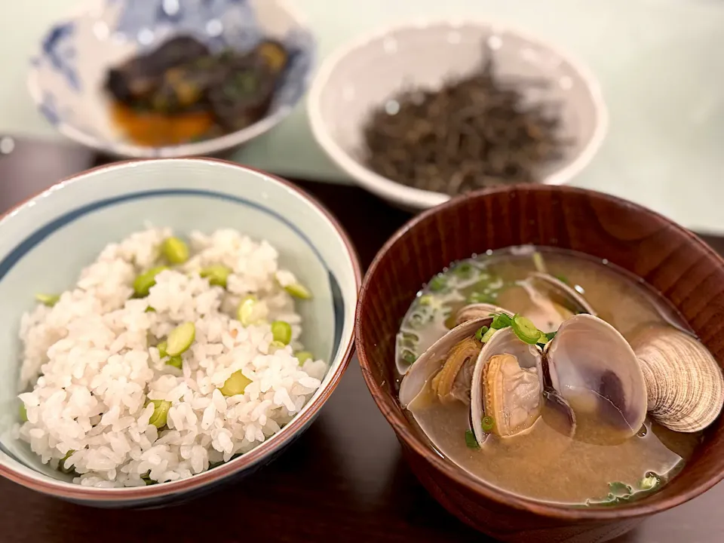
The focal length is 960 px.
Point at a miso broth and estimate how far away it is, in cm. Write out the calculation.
Location: (542, 443)
Endpoints: (452, 266), (635, 497)
Span in the image = sqrt((635 - 452)^2 + (497 - 266)^2) = 295 px
Actual span: about 9.1 cm
Distance = focal length * actual span / span in the image = 960 * 9.1 / 295 = 29.6 cm
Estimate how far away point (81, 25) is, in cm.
46.1
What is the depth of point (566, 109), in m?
0.433
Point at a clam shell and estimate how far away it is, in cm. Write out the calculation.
Location: (598, 370)
Endpoints: (560, 325), (642, 423)
Span in the image = sqrt((642 - 560)^2 + (423 - 325)^2) = 128 px
Actual span: about 3.9 cm
Distance = focal length * actual span / span in the image = 960 * 3.9 / 128 = 29.2 cm
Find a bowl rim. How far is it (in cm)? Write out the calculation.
Location: (431, 196)
Endpoints: (309, 121), (603, 99)
Span in the image = sqrt((603 - 309)^2 + (121 - 99)^2) = 295 px
Actual span: about 12.3 cm
Distance = focal length * actual span / span in the image = 960 * 12.3 / 295 = 40.0 cm
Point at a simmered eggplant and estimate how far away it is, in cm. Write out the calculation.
Location: (194, 91)
Endpoints: (114, 106), (283, 72)
Span in the image = sqrt((283 - 114)^2 + (106 - 72)^2) = 172 px
Actual span: about 8.1 cm
Distance = focal length * actual span / span in the image = 960 * 8.1 / 172 = 45.2 cm
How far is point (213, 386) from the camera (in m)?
0.304
